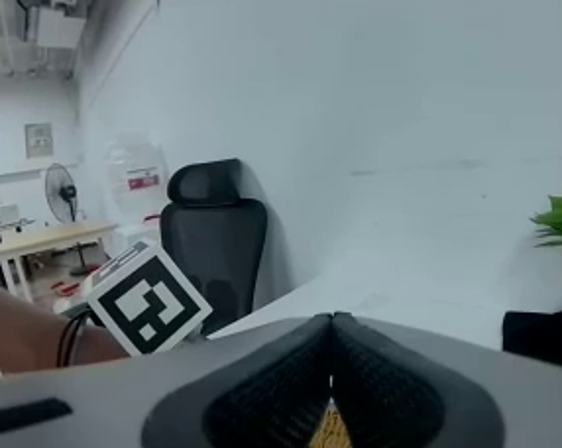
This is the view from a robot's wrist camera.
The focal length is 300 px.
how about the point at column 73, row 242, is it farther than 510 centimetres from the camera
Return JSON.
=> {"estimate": false}
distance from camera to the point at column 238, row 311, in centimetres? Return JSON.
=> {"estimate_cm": 98.0}
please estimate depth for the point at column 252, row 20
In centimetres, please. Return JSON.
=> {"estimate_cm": 82.9}
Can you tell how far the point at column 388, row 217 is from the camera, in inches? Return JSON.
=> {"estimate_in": 26.0}
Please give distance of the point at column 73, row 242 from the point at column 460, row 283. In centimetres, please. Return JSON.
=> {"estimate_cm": 273.4}
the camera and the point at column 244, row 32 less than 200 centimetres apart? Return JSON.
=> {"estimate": true}
